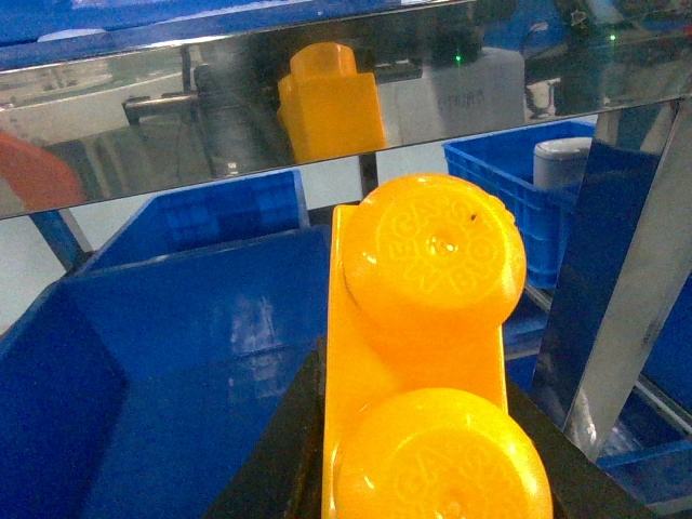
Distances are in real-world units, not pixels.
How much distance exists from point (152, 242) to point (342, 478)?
35.18 inches

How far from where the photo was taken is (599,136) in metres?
0.172

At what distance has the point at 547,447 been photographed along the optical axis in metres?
0.067

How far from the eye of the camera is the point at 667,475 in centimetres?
41.3

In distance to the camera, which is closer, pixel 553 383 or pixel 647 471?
pixel 553 383

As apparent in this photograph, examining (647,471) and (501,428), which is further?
(647,471)

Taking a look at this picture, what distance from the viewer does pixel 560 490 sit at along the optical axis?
0.201 feet

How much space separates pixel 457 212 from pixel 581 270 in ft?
0.549

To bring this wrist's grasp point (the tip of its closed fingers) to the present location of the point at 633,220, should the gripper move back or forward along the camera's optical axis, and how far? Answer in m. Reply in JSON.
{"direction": "forward", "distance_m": 0.069}

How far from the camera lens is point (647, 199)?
0.530 ft

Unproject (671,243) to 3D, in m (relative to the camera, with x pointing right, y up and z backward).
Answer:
(0.131, 0.011, -0.176)

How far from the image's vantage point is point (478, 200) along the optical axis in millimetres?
67

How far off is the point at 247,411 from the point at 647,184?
0.489 metres

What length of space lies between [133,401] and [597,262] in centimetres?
57.8

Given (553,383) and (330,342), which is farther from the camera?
(553,383)

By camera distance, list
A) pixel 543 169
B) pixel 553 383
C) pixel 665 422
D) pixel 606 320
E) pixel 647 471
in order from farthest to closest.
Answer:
pixel 543 169
pixel 665 422
pixel 647 471
pixel 553 383
pixel 606 320

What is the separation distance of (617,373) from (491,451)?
0.209 metres

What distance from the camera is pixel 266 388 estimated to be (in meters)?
0.559

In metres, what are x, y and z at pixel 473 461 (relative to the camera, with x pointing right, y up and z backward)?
(0.016, -0.025, -0.057)

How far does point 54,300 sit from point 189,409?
0.205m

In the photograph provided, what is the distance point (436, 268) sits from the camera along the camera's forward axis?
0.206ft

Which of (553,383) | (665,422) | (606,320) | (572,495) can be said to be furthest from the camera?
(665,422)

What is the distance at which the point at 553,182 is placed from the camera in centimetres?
87.6

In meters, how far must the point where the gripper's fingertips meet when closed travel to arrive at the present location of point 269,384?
0.494

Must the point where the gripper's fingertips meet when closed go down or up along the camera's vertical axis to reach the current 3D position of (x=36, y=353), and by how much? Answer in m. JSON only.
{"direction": "down", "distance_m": 0.064}

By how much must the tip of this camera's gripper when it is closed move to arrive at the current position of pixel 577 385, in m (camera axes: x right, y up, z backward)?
(0.112, -0.040, -0.132)

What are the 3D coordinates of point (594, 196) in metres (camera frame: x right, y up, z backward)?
(0.103, 0.032, -0.184)
